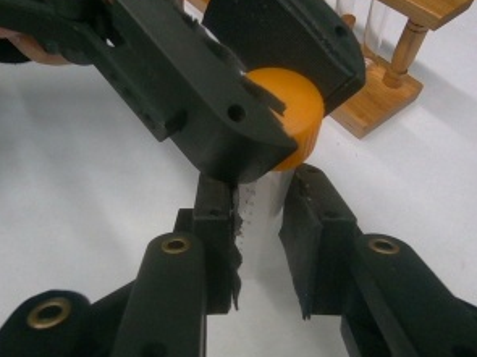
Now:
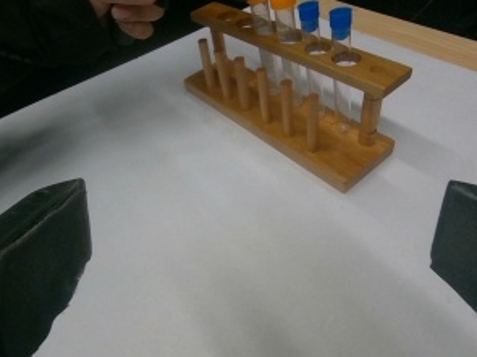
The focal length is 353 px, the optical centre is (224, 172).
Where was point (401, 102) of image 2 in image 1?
[430, 42]
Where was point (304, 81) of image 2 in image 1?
[332, 2]
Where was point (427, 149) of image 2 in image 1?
[454, 99]
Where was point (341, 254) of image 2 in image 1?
[353, 206]
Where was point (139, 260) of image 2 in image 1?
[122, 193]
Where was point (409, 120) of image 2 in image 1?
[437, 63]
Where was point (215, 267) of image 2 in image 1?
hidden
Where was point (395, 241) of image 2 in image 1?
[411, 197]
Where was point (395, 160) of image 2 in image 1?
[417, 108]
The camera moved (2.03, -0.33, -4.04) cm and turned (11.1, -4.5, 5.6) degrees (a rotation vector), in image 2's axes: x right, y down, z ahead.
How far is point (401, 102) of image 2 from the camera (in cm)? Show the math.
In image 1: (430, 42)
Lens distortion: small
With the camera's turn undone = (430, 42) rotated by (-11.1, 4.5, -5.6) degrees = (445, 91)
Parallax in x = 445 - 401 = 44 px
Pixels from centre = 445 - 224 = 221 px
Depth = (focal length * move right - pixels from centre * move ahead) / parallax = (353 * 2.03 - 221 * (-4.04)) / 44 = (716.59 - (-892.84)) / 44 = 1609.43 / 44 = 36.6 cm
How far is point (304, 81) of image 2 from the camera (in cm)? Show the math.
In image 1: (332, 2)
Lens distortion: small
With the camera's turn undone = (332, 2) rotated by (-11.1, 4.5, -5.6) degrees = (341, 67)
Parallax in x = 341 - 304 = 37 px
Pixels from centre = 341 - 224 = 117 px
Depth = (focal length * move right - pixels from centre * move ahead) / parallax = (353 * 2.03 - 117 * (-4.04)) / 37 = (716.59 - (-472.68)) / 37 = 1189.27 / 37 = 32.1 cm
